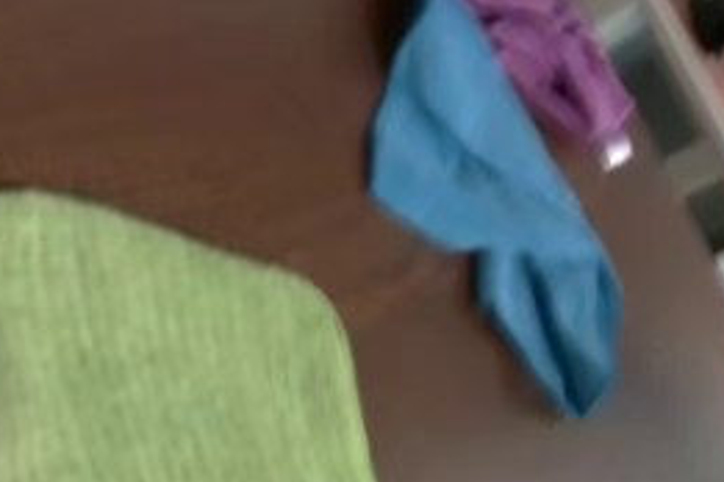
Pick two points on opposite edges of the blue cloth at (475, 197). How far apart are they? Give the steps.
Real size ≈ 23.2 cm
Endpoints: (397, 58), (592, 406)
Size in the image = sqrt((592 - 397)^2 + (406 - 58)^2) = 399 px
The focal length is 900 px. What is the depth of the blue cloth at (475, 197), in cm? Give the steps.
Depth = focal length * real size / size in the image = 900 * 23.2 / 399 = 52.3 cm
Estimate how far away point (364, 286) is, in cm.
43.8
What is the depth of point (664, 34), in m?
1.128
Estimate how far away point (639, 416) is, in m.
0.604
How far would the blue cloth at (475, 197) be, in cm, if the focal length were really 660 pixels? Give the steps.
Depth = focal length * real size / size in the image = 660 * 23.2 / 399 = 38.4 cm
